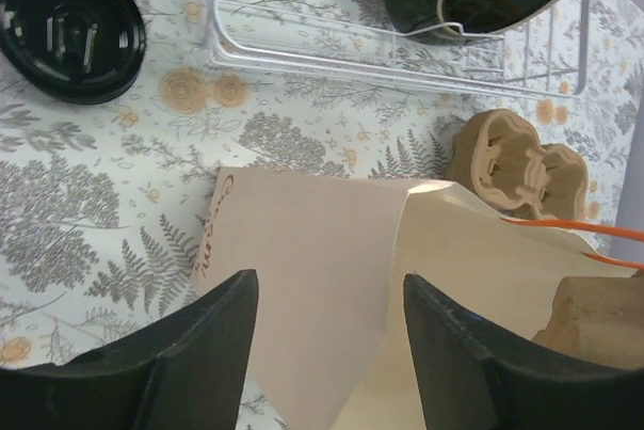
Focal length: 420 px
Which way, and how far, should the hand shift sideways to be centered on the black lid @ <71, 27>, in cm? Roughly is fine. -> Around 18 cm left.
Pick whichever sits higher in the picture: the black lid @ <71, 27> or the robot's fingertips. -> The black lid @ <71, 27> is higher in the picture.
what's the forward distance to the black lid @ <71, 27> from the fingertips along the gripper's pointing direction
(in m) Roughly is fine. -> About 0.21 m, forward only.
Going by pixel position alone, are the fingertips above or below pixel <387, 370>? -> The fingertips appear above pixel <387, 370> in the picture.
